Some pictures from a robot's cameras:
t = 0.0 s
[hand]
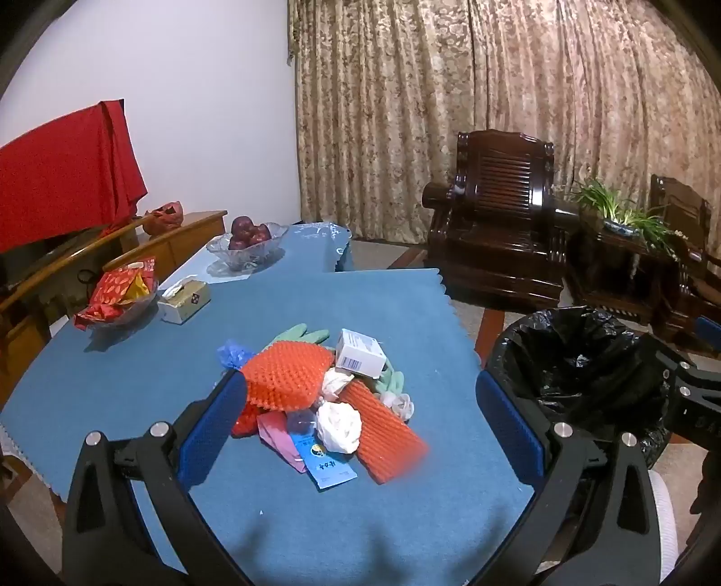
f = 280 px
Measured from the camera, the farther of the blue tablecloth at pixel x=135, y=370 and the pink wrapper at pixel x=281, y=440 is the blue tablecloth.
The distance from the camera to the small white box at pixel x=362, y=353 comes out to 12.8 inches.
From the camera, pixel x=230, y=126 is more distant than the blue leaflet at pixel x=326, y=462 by 55.4 inches.
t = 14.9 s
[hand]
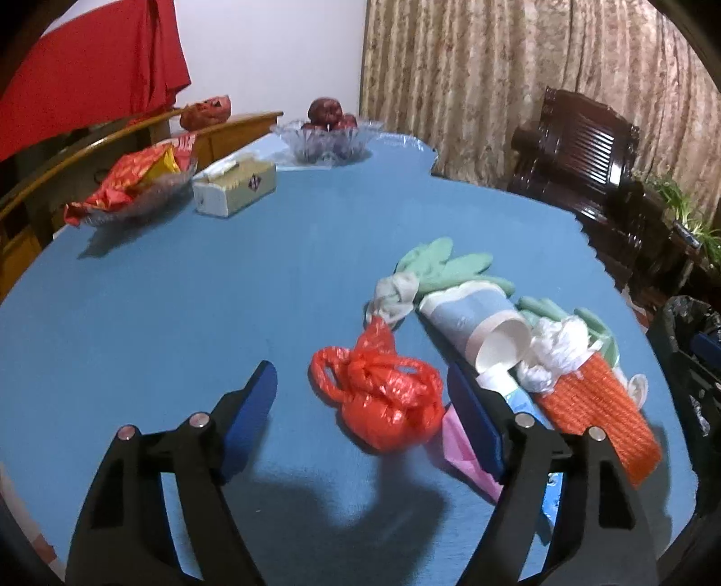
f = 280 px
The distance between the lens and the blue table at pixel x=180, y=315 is 8.7 inches.
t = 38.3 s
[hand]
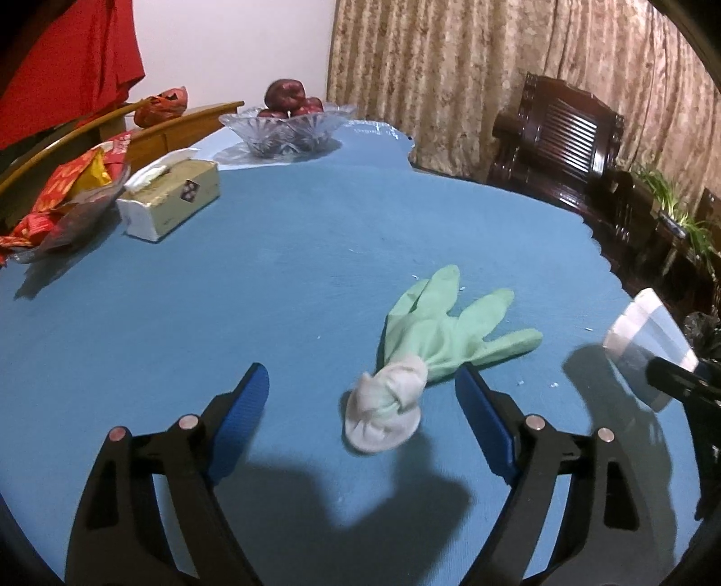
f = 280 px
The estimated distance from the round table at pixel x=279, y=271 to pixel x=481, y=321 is 6.2 inches.
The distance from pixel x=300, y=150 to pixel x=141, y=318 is 15.7 inches.
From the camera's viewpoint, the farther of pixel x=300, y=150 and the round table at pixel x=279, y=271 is pixel x=300, y=150.
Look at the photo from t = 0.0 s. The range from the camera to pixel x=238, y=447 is 11.1 inches.
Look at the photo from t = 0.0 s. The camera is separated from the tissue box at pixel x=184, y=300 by 20.9 inches.
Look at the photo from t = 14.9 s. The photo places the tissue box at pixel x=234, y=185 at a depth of 13.5 inches.
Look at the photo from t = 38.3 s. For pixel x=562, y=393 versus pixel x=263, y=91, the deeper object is pixel x=263, y=91.
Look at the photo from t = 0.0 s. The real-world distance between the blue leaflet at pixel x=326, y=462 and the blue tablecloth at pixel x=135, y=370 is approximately 17.0 inches.
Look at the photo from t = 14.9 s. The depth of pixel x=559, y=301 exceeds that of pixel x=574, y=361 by 4.3 inches.
